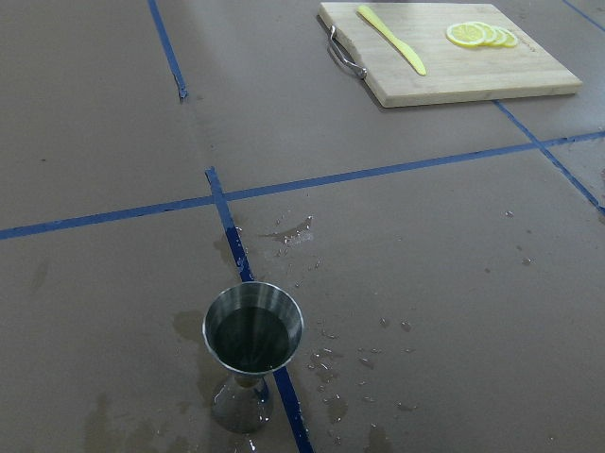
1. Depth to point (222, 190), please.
41.5 centimeters.
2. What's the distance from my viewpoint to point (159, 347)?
31.2 centimeters.
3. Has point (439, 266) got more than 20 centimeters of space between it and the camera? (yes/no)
Yes.
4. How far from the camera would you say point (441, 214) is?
44.1 centimeters.
